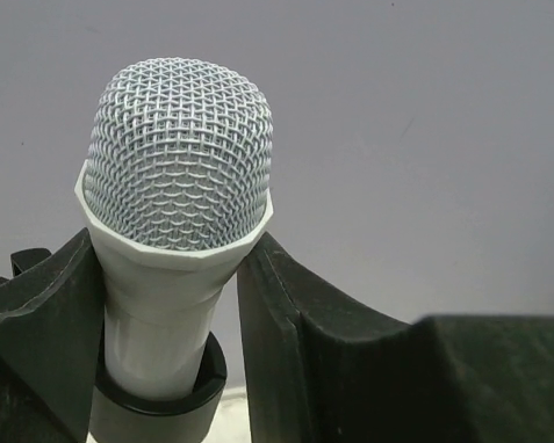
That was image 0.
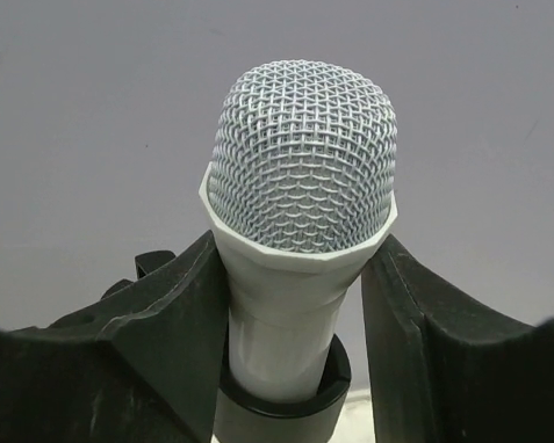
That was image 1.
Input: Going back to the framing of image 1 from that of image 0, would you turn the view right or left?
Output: left
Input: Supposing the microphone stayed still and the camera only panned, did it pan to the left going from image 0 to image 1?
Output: yes
